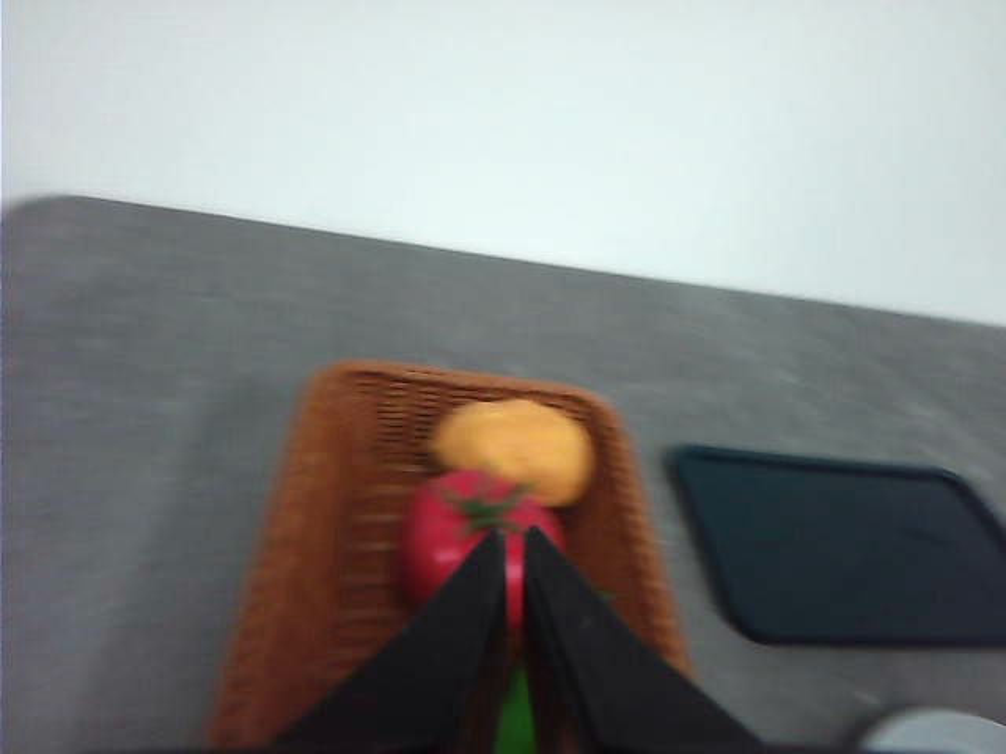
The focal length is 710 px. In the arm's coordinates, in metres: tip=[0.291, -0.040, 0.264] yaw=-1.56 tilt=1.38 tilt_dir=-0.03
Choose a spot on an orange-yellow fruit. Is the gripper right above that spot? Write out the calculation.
Orange-yellow fruit: at (522, 440)
Spot straight below the gripper: below the picture
Gap right in the picture ≈ 0.034 m
Gap up in the picture ≈ 0.239 m
Picture right, in the arm's axes = (cos(yaw), sin(yaw)) = (cos(-1.56), sin(-1.56)) = (0.011, -1.000)
Picture up, in the arm's axes = (-sin(yaw), cos(yaw)) = (1.000, 0.011)
Move = gap right · picture right + gap up · picture up = 0.034 · (0.011, -1.000) + 0.239 · (1.000, 0.011) = (0.239, -0.031) m
Goal = tip + move = (0.291, -0.040) + (0.239, -0.031) = (0.530, -0.071) m
Length of the move = √(0.239² + (-0.031)²) = 0.241 m
Lined up (within 0.02 m)? 0.241 ≥ 0.02, so no
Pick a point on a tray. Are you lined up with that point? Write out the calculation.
Tray: at (323, 600)
Spot straight below the gripper: below the picture
Gap right in the picture ≈ -0.057 m
Gap up in the picture ≈ 0.157 m
Picture right, in the arm's axes = (cos(yaw), sin(yaw)) = (cos(-1.56), sin(-1.56)) = (0.011, -1.000)
Picture up, in the arm's axes = (-sin(yaw), cos(yaw)) = (1.000, 0.011)
Move = gap right · picture right + gap up · picture up = -0.057 · (0.011, -1.000) + 0.157 · (1.000, 0.011) = (0.156, 0.059) m
Goal = tip + move = (0.291, -0.040) + (0.156, 0.059) = (0.447, 0.019) m
Length of the move = √(0.156² + 0.059²) = 0.167 m
Lined up (within 0.02 m)? 0.167 ≥ 0.02, so no
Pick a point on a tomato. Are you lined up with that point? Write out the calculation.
Tomato: at (459, 506)
Spot straight below the gripper: below the picture
Gap right in the picture ≈ 0.001 m
Gap up in the picture ≈ 0.172 m
Picture right, in the arm's axes = (cos(yaw), sin(yaw)) = (cos(-1.56), sin(-1.56)) = (0.011, -1.000)
Picture up, in the arm's axes = (-sin(yaw), cos(yaw)) = (1.000, 0.011)
Move = gap right · picture right + gap up · picture up = 0.001 · (0.011, -1.000) + 0.172 · (1.000, 0.011) = (0.172, 0.001) m
Goal = tip + move = (0.291, -0.040) + (0.172, 0.001) = (0.463, -0.039) m
Length of the move = √(0.172² + 0.001²) = 0.172 m
Lined up (within 0.02 m)? 0.172 ≥ 0.02, so no
